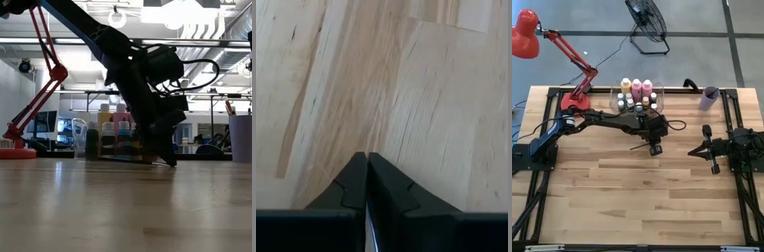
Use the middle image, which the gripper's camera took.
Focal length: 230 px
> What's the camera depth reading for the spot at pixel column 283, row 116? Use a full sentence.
Relative to the camera, the spot at pixel column 283, row 116 sits at a depth of 10.5cm.
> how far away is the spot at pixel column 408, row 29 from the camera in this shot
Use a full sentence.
The camera is separated from the spot at pixel column 408, row 29 by 12.0cm.
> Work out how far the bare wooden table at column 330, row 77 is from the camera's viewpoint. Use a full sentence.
In camera coordinates, the bare wooden table at column 330, row 77 has a depth of 11.1cm.
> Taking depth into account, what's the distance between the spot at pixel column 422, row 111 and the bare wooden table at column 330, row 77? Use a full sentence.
As the crow flies, the spot at pixel column 422, row 111 to the bare wooden table at column 330, row 77 is 4.8cm.
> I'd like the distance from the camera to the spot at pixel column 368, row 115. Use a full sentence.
The spot at pixel column 368, row 115 sits 11.1cm from the camera.
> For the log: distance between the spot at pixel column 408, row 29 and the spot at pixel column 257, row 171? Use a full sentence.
The vector from the spot at pixel column 408, row 29 to the spot at pixel column 257, row 171 has a length of 10.4cm.
